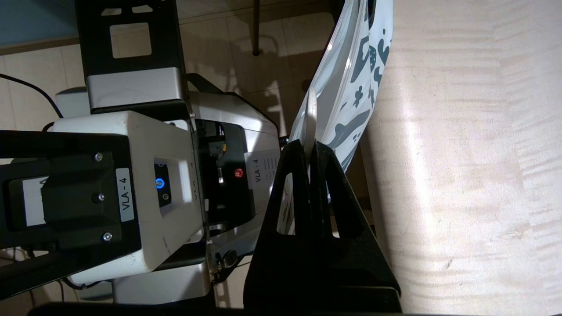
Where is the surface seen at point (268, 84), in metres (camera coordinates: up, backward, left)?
(0.266, -1.014, 0.045)

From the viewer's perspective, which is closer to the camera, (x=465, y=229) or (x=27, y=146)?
(x=27, y=146)

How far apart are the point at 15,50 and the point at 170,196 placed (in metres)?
1.043

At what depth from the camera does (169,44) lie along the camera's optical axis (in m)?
0.451

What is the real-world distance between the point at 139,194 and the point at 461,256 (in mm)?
302

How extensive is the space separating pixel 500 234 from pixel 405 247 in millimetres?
92

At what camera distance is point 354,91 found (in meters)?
0.156

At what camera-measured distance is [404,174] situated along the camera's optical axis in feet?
0.925

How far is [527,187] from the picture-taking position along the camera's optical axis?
27.9cm

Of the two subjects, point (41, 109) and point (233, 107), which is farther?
point (41, 109)

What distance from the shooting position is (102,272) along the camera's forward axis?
21.8 centimetres

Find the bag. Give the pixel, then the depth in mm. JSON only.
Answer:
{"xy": [351, 87], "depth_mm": 152}

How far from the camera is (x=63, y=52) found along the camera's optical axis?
3.306 ft

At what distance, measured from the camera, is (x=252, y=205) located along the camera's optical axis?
774 mm

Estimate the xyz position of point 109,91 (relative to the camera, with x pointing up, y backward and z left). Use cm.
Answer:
(10.4, -43.5, 26.3)

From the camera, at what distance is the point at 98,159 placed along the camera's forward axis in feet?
0.683

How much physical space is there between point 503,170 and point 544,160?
43 mm

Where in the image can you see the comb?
[311,118]

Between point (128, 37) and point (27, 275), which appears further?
point (128, 37)
